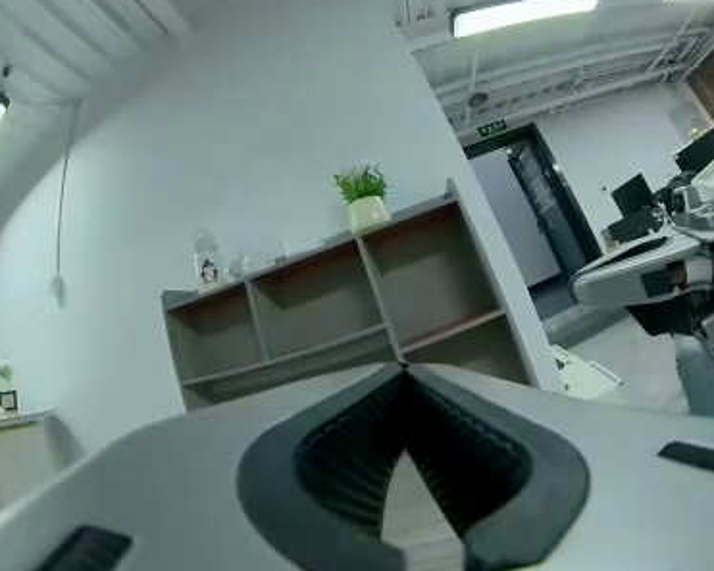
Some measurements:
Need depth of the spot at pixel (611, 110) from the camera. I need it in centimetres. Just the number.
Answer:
267.0
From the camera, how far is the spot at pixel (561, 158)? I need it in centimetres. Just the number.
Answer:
293.0
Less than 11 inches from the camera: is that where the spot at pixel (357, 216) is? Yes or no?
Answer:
No
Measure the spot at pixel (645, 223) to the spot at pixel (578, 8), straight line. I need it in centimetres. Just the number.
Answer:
212.3
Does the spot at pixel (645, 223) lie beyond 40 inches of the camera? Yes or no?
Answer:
Yes
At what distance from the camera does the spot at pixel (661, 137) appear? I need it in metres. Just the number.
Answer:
2.448
